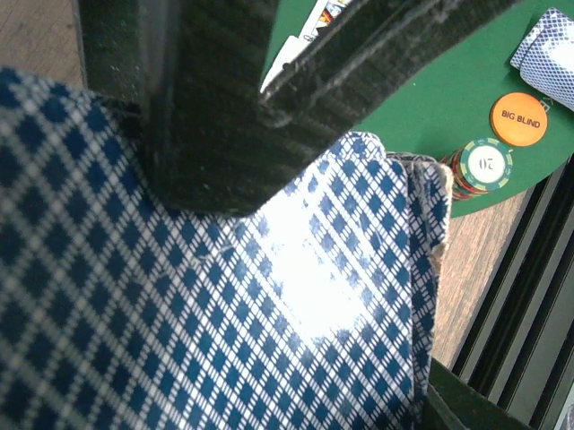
breadth of the orange disc = 5 cm
